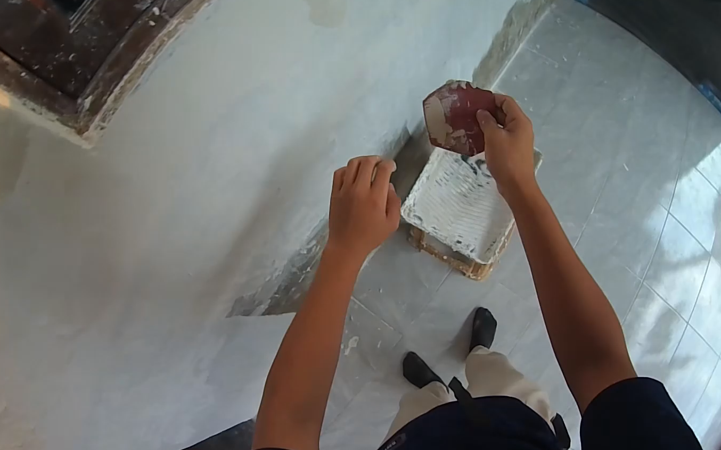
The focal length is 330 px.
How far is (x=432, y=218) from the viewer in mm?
868

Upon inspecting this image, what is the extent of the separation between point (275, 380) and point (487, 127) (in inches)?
14.43

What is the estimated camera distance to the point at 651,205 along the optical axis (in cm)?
113.4

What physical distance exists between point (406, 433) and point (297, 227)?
49.7cm

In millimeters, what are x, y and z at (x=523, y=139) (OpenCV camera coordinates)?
(182, -97, 325)

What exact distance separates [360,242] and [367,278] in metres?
0.996

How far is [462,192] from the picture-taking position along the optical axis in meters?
0.878

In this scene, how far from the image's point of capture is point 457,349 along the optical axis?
1.193 meters

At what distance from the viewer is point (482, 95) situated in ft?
1.193

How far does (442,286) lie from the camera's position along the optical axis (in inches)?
50.51

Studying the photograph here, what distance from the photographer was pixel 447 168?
2.953 feet

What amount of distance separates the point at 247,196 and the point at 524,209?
42.7cm

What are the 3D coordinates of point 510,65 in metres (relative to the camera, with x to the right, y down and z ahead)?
(0.772, -0.837, 1.428)

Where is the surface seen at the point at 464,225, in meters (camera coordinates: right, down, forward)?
(0.281, -0.001, 0.852)

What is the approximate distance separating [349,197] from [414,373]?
103.0 cm

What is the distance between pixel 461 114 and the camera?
1.285ft

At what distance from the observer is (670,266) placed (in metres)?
1.036

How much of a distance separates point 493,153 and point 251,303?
0.666 meters
